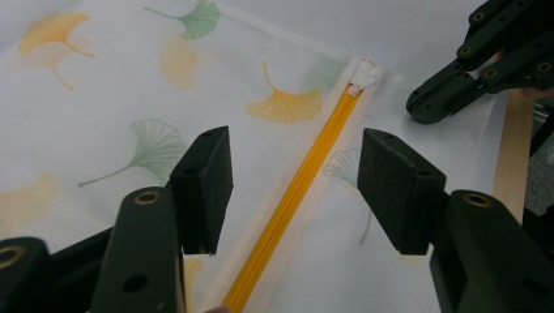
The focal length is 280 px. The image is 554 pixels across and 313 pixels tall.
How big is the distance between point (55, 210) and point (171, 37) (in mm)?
146

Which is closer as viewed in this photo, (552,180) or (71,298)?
(71,298)

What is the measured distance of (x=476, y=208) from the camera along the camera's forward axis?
69 millimetres

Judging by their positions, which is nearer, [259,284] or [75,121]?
[259,284]

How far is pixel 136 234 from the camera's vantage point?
0.06 m

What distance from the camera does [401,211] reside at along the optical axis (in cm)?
8.2

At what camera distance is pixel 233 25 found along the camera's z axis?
0.23 meters

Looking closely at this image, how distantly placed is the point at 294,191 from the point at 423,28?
20.2 cm

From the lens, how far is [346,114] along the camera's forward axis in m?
0.19

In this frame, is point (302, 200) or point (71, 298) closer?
point (71, 298)

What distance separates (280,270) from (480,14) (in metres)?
0.19

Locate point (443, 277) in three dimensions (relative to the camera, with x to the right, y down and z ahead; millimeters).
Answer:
(41, 30, 69)

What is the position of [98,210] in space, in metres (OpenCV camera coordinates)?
(-0.092, 0.028, 0.146)

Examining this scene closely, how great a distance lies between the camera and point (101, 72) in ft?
0.65

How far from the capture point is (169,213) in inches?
2.69

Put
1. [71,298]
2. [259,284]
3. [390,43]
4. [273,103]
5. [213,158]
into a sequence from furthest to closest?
[390,43] → [273,103] → [259,284] → [213,158] → [71,298]

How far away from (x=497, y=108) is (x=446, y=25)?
3.79 inches

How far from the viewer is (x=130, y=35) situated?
0.22 meters

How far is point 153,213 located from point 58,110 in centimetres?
16.4

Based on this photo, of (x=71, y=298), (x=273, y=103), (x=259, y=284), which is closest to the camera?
(x=71, y=298)

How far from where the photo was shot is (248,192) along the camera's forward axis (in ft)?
0.52

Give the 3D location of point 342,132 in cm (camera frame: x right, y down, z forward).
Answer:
(4.4, -1.5, 18.5)

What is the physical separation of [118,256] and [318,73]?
185 millimetres
